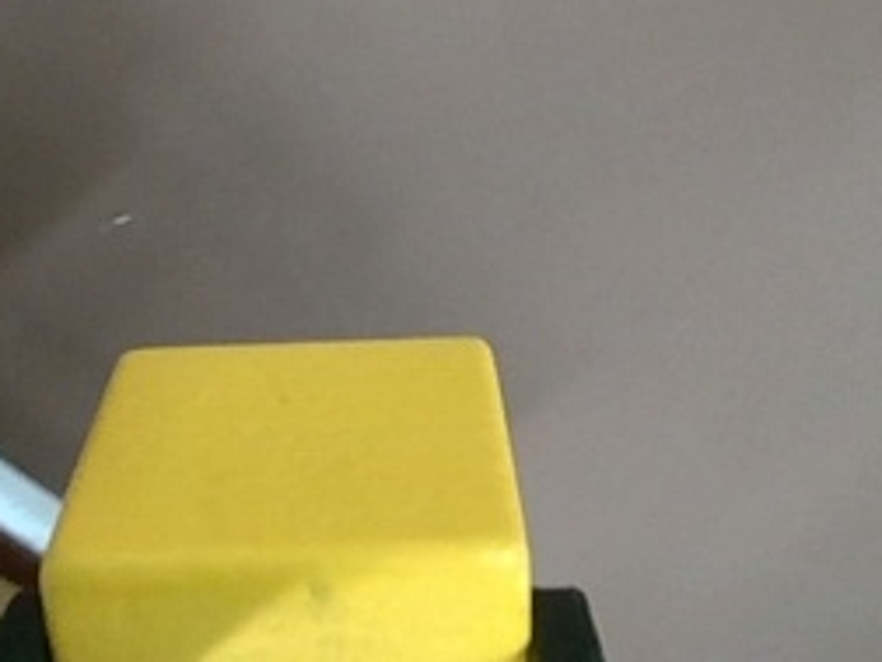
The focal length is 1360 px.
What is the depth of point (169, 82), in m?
0.427
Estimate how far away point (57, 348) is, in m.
0.462
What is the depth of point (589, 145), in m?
0.459
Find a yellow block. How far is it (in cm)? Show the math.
Pixel: (288, 579)
Edge pixels: (55, 641), (528, 624)
Span in the image = √((528 − 55)² + (641 − 624)²) = 473 px
Actual span ≈ 5.0 cm
Distance = focal length × actual span ÷ span in the image = 1360 × 5.0 ÷ 473 = 14.4 cm
